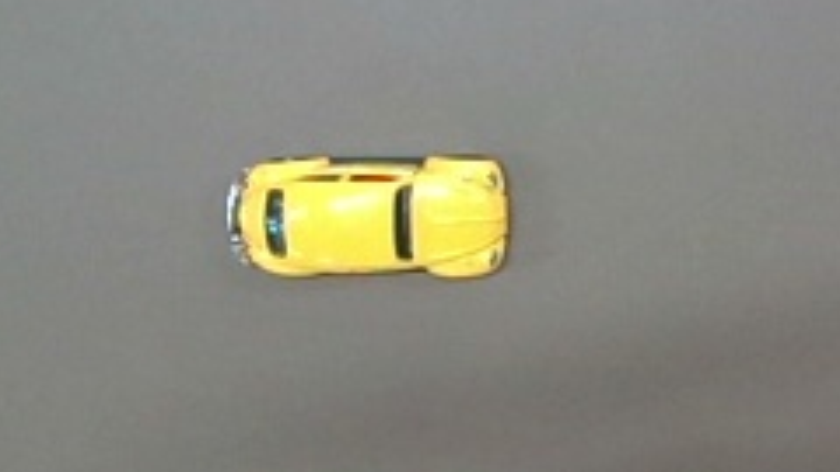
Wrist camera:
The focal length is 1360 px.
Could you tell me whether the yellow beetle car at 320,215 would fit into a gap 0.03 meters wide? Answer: No
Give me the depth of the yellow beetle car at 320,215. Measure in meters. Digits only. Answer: 0.518
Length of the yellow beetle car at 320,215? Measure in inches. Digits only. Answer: 4.3
